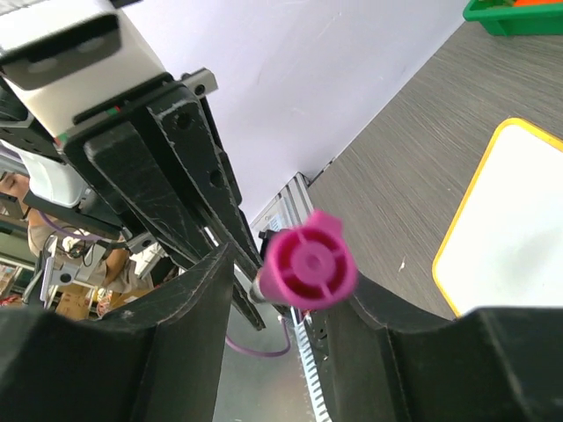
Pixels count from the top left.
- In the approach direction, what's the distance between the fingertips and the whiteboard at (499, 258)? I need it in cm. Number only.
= 8.9
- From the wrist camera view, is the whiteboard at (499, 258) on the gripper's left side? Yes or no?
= No
